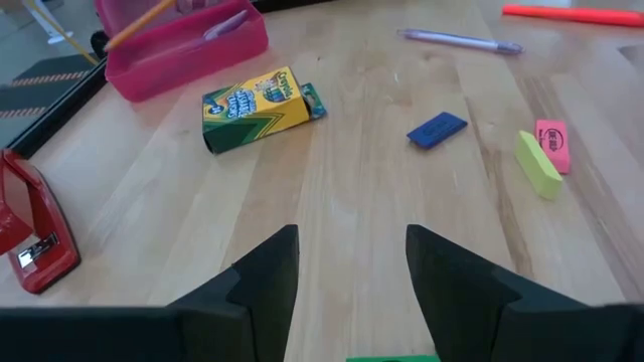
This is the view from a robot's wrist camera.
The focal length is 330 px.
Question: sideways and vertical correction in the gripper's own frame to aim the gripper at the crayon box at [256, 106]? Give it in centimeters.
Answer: left 7.4 cm, then up 2.0 cm

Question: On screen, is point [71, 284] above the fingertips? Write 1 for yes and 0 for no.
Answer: 0

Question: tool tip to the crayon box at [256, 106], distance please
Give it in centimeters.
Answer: ~22.5 cm

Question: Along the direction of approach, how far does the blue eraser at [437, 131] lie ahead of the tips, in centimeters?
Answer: ~16.1 cm

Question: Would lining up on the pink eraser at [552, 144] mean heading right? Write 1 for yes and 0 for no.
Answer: 1

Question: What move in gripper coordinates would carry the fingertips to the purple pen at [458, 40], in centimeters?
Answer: right 13.3 cm, then up 8.2 cm, then forward 28.5 cm

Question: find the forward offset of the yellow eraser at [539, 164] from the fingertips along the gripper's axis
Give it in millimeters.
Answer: ~101 mm

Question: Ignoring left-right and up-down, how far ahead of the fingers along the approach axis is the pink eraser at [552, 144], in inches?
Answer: ~5.0 in

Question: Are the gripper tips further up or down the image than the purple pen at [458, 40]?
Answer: down

